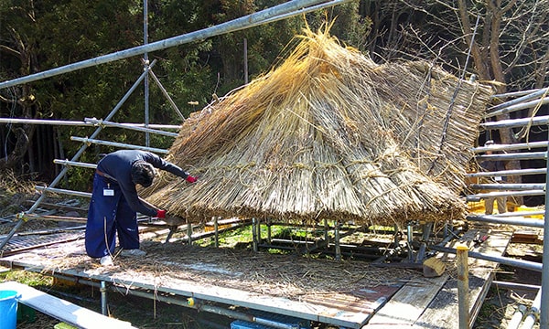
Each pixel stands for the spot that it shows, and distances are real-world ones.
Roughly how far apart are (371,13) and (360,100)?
9.81 meters

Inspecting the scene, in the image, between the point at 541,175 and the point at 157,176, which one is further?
the point at 541,175

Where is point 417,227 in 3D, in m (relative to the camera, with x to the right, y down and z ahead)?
(2.05, 0.90, 6.25)

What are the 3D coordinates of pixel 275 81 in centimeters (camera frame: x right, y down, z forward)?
(2, -106, 558)

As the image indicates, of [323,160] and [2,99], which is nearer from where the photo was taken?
[323,160]

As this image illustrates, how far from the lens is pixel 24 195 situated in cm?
1125

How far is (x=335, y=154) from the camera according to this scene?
4512 mm

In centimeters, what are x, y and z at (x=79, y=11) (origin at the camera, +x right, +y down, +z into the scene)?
(-512, -402, 1142)

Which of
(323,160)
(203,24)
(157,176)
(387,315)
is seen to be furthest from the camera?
(203,24)

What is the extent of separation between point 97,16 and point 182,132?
7.07m

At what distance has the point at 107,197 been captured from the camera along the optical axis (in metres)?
5.07

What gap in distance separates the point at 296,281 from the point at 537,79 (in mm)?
8920

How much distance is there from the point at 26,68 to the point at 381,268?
11713 millimetres

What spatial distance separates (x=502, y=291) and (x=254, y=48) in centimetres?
755

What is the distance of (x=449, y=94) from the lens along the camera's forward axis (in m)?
5.45

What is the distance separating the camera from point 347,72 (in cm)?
534

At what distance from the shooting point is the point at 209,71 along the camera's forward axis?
36.7ft

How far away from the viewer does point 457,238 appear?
561 cm

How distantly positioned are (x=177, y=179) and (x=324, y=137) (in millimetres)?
1949

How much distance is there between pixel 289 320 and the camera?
11.5 feet

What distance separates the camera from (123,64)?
11.5m

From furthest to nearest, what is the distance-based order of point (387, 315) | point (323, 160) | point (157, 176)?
point (157, 176), point (323, 160), point (387, 315)

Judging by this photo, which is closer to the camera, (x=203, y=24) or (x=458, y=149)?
(x=458, y=149)
